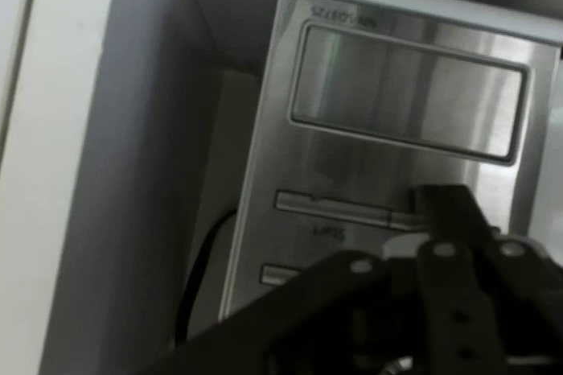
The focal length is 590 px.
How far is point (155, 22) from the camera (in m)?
0.21
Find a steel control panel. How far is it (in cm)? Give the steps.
Pixel: (376, 173)
Edge pixels: (251, 139), (532, 193)
Span in pixels = sqrt((532 - 251)^2 + (193 - 139)^2) = 286 px
True span ≈ 8.4 cm
Depth = focal length * true span / span in pixels = 590 * 8.4 / 286 = 17.3 cm
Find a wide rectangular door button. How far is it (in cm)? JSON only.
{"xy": [408, 91], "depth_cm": 17.1}
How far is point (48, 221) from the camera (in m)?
0.15
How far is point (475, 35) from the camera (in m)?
0.17
